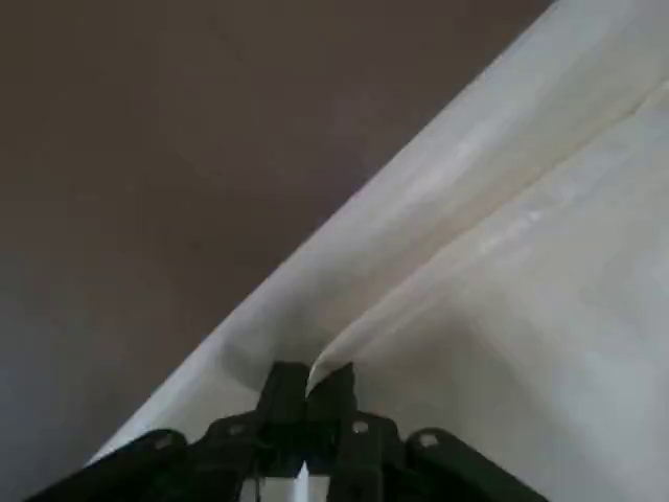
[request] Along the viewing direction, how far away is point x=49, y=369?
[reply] 19.5 centimetres
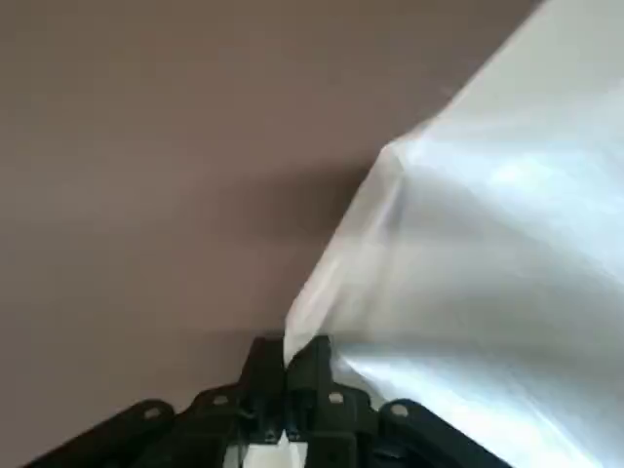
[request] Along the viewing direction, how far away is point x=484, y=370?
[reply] 15.3 centimetres
